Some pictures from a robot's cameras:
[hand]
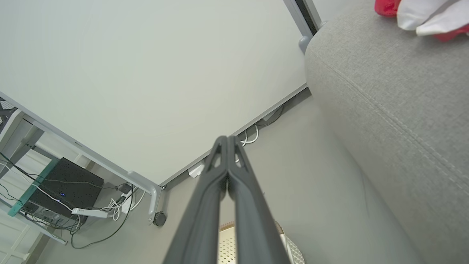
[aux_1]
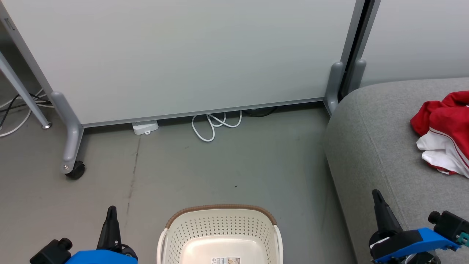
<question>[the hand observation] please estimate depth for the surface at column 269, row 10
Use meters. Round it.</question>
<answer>About 0.61 metres</answer>
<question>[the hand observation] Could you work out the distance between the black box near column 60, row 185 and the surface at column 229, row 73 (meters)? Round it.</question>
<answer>About 1.78 metres</answer>
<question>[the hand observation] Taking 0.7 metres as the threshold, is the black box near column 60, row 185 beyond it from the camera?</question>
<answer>Yes</answer>
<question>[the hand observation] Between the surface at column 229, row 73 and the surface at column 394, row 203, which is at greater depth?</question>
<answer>The surface at column 229, row 73</answer>
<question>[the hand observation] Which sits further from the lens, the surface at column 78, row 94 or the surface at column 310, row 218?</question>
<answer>The surface at column 78, row 94</answer>
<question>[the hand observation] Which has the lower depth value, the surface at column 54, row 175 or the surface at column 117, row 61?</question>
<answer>The surface at column 117, row 61</answer>
